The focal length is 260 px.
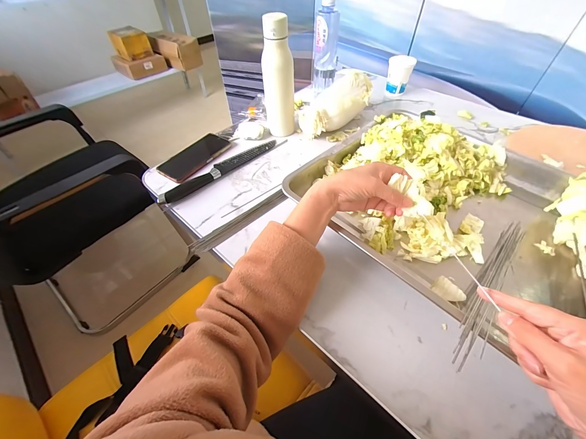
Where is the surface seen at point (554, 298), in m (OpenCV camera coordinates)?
(0.374, 0.113, 0.370)

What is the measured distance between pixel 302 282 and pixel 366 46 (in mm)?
1058

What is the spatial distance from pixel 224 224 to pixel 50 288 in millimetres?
1161

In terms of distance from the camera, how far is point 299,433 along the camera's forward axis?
432mm

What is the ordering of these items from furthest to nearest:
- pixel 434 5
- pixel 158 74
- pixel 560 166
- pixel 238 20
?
pixel 158 74
pixel 238 20
pixel 434 5
pixel 560 166

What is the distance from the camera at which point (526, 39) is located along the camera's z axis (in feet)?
2.546

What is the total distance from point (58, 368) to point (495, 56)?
1.967 m

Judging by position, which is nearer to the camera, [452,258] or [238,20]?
[452,258]

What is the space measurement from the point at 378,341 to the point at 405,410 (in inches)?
2.88

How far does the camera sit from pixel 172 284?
4.021ft

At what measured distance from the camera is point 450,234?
402 millimetres

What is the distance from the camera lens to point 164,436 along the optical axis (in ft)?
0.488

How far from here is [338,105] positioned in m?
0.593

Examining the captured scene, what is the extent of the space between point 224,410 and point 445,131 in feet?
1.900

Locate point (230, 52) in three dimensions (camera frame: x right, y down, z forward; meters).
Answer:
(-0.257, -0.685, 1.059)

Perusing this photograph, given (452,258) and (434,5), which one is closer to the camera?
(452,258)

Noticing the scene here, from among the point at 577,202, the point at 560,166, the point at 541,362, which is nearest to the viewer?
the point at 541,362

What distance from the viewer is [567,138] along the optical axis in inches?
22.82

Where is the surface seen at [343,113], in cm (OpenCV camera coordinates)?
(11.8, -24.8, 60.6)

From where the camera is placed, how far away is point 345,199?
14.15 inches

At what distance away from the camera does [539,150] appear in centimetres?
56.9

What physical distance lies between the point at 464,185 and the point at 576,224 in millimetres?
158

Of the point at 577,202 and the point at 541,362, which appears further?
the point at 577,202
